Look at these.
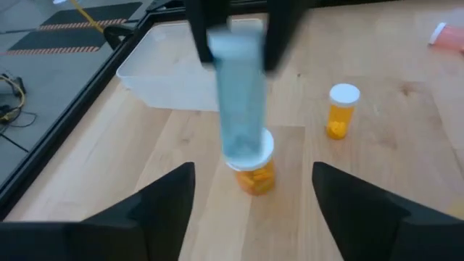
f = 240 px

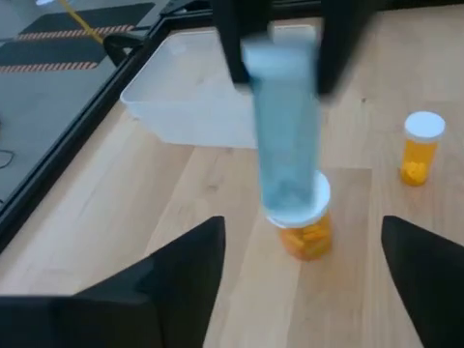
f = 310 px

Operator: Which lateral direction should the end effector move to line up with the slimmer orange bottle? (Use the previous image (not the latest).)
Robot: right
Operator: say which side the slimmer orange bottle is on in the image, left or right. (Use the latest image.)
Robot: right
